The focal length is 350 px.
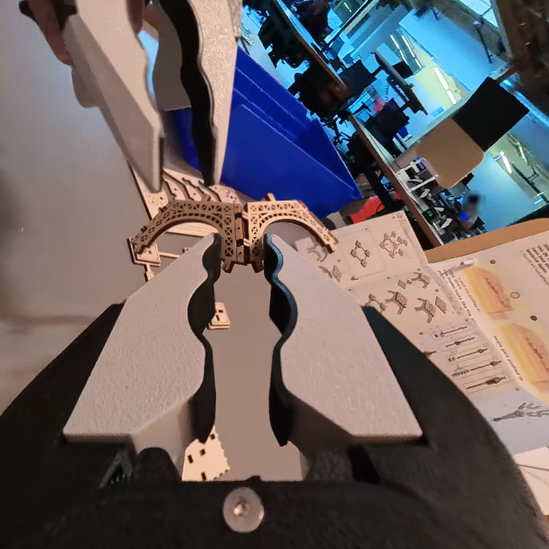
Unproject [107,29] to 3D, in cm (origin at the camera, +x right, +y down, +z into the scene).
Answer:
(-6.0, -8.6, 11.6)

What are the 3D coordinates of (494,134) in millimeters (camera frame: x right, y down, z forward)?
(1023, -668, 1747)

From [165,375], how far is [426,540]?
0.168 ft

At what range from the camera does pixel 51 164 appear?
10.11 inches

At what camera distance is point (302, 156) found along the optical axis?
0.447 m

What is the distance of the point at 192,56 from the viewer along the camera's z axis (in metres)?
0.144

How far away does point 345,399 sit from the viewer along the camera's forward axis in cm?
7.2

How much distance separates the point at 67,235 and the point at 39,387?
20.4 cm

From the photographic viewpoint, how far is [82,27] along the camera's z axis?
0.364 feet

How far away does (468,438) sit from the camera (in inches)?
2.65

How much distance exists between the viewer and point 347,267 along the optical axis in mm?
495

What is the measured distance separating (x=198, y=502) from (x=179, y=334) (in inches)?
1.54

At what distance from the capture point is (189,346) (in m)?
0.080

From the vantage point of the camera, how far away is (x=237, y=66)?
1.746 ft

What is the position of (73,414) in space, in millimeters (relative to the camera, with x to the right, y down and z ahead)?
(-39, 27, 63)
